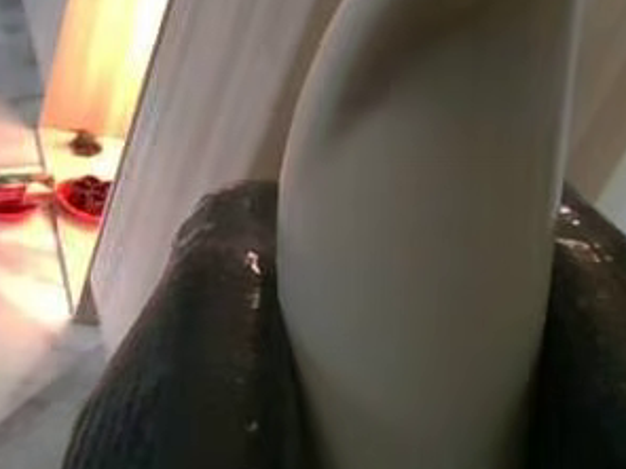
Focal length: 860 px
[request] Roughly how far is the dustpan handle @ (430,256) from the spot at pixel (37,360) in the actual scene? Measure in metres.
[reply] 1.198
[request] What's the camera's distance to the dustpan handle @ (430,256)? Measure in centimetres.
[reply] 6.0
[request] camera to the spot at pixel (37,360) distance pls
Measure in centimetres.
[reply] 117.7
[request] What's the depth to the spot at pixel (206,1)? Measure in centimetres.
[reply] 92.9
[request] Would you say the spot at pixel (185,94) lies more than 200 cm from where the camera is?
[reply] no
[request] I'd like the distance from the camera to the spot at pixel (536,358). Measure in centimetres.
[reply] 6.5
